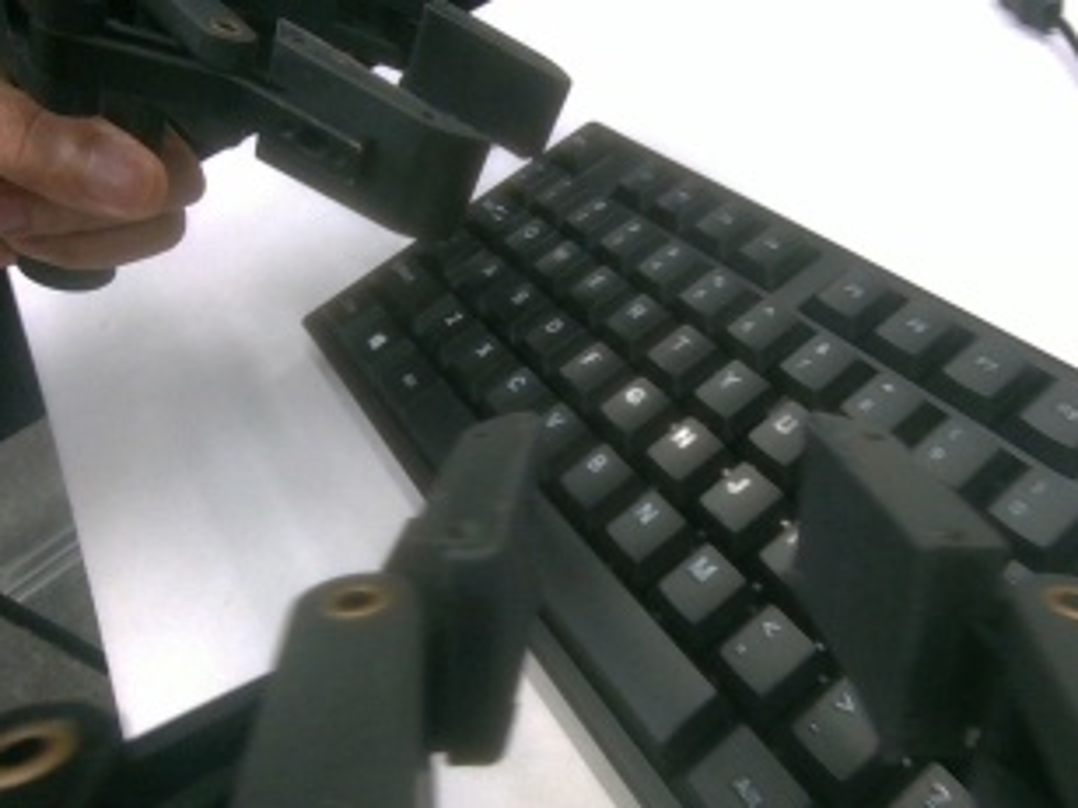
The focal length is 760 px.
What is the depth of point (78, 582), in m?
1.098
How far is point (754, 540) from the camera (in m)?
0.160
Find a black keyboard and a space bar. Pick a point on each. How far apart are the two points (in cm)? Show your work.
Black keyboard: at (631, 306), depth ≈ 20.9 cm
Space bar: at (649, 683), depth ≈ 14.6 cm
Gap across the image ≈ 8.2 cm
Depth gap = 20.9 - 14.6 = 6.3 cm
Straight-line distance = √(gap across the image² + depth gap²) = √(8.2² + 6.3²) = 10.3 cm
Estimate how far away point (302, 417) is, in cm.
24.7
